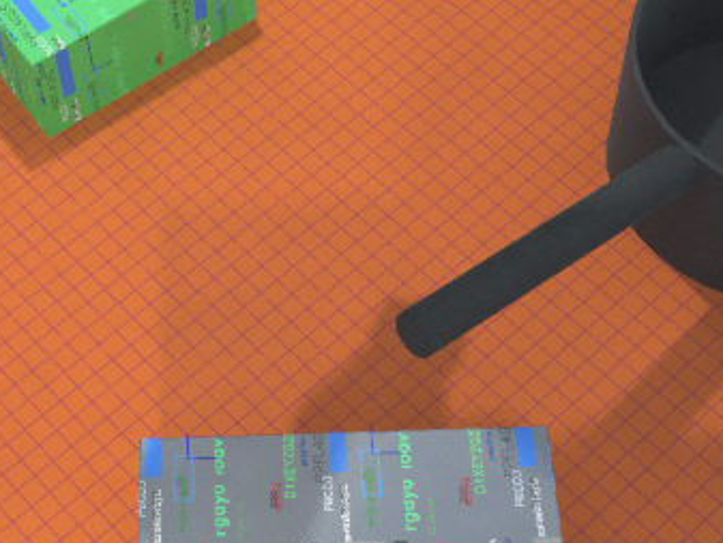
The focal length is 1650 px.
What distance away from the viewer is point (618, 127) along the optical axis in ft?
2.76

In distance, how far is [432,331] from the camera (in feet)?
2.27

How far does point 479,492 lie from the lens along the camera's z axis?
26.96 inches

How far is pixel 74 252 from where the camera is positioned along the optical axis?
0.85m

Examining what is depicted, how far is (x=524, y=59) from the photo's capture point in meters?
0.92
